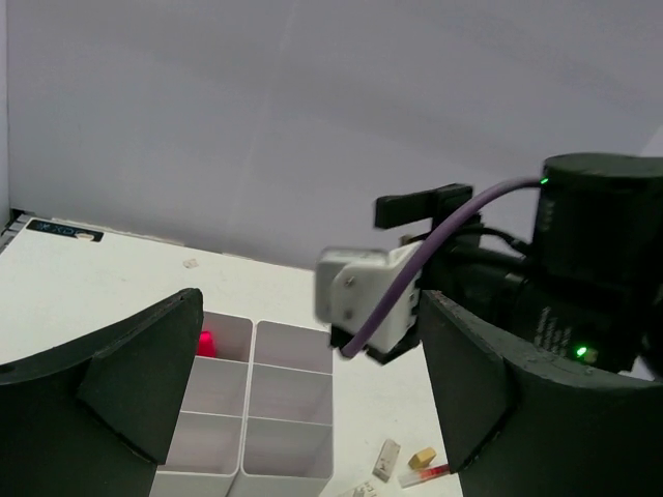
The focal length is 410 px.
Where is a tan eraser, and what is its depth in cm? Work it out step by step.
Location: (425, 456)
Endpoints: (409, 466), (435, 453)
Size in the image = sqrt((435 - 409)^2 + (466 - 453)^2) = 29 px
True size: about 3.9 cm
Depth = focal length * true size / size in the image = 410 * 3.9 / 29 = 55.1 cm
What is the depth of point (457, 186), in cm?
29.9
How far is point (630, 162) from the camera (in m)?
0.194
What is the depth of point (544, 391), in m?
0.063
